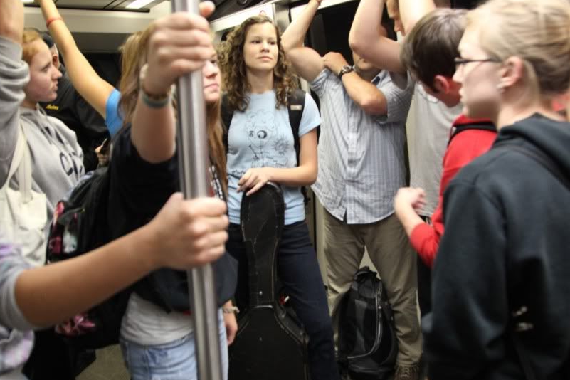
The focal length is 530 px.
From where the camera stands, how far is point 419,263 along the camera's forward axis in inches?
81.1

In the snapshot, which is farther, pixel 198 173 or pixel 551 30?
pixel 551 30

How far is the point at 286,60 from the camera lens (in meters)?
2.63

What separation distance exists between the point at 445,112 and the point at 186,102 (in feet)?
5.94

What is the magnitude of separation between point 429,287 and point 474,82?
0.96 metres

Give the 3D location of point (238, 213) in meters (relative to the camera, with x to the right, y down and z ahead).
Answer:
(-0.21, 0.11, 2.42)

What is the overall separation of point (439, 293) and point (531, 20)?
0.52 m

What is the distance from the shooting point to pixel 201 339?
2.53 ft

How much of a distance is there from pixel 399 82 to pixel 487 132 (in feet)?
4.09

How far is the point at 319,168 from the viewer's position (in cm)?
310

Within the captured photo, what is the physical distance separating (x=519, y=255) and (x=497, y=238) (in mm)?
48

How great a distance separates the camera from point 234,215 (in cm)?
242

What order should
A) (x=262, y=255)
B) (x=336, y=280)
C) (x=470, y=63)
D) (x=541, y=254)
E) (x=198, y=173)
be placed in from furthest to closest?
(x=336, y=280), (x=262, y=255), (x=470, y=63), (x=541, y=254), (x=198, y=173)

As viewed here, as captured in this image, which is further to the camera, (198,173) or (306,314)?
(306,314)

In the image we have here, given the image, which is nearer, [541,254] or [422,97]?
[541,254]

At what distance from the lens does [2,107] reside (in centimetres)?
139

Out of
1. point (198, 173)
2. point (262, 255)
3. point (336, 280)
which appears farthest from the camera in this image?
point (336, 280)

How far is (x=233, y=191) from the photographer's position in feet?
8.07

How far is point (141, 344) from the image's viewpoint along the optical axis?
132cm

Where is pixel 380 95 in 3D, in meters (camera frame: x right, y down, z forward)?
(0.46, -0.45, 2.54)

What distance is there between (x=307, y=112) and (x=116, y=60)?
4.70 metres

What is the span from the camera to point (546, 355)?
0.92 meters

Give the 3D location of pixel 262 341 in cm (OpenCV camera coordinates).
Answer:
(-9, 64, 221)
